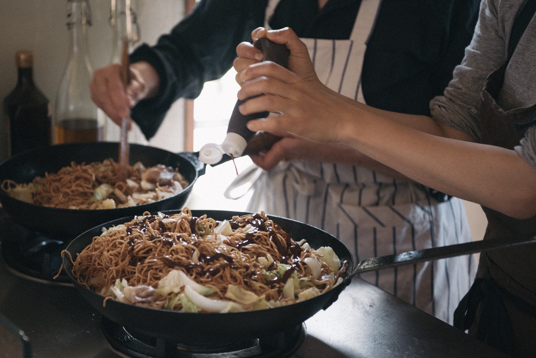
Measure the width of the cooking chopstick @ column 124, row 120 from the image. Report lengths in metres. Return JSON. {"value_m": 0.01}
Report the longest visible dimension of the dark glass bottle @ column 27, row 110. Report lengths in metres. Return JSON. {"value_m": 0.19}
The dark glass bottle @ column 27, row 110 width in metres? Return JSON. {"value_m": 0.09}
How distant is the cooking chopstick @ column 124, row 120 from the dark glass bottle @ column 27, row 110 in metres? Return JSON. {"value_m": 0.26}
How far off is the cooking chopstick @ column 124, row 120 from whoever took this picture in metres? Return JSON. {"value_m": 1.36}
